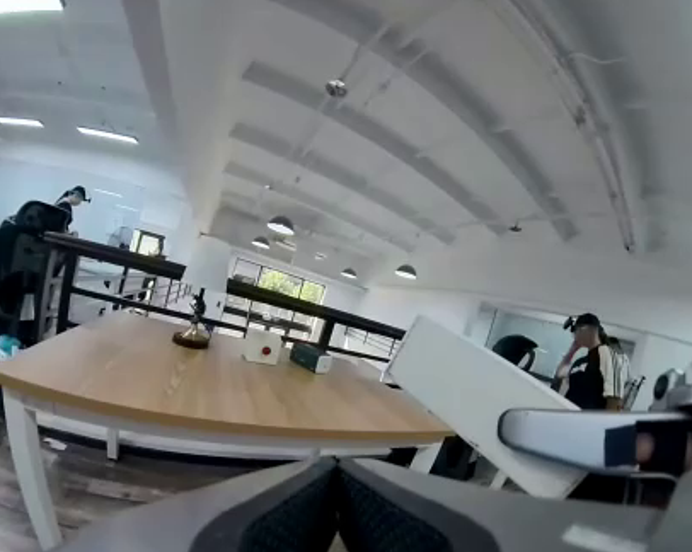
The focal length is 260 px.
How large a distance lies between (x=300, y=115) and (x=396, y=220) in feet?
10.398

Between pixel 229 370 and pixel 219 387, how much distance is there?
0.143 m

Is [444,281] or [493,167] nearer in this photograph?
[493,167]

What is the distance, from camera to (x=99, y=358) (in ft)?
1.446

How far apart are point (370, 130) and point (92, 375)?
4321 millimetres

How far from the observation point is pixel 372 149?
167.61 inches

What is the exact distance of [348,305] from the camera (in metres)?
7.440

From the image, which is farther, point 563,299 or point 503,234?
point 503,234

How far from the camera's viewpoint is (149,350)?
611mm

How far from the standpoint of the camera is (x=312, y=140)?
172.55 inches

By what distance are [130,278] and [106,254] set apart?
6.257 ft

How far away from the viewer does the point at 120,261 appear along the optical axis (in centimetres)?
99.5

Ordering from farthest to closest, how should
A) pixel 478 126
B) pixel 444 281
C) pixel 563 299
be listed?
pixel 444 281, pixel 563 299, pixel 478 126

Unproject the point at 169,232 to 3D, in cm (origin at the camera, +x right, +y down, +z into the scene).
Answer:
(-387.9, -112.2, 511.0)

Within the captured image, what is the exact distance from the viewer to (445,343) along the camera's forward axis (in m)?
0.181

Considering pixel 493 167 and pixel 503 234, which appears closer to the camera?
pixel 493 167

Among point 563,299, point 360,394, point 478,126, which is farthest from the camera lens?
point 563,299

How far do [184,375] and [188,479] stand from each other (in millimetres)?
926

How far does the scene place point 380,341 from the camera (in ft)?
23.084

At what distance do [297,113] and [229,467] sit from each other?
4.549 metres

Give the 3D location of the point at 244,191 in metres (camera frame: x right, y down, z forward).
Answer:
(-2.396, -2.108, 6.002)

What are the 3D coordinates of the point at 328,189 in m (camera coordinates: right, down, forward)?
(-0.372, -1.880, 5.627)

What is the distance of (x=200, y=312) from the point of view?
83.1cm
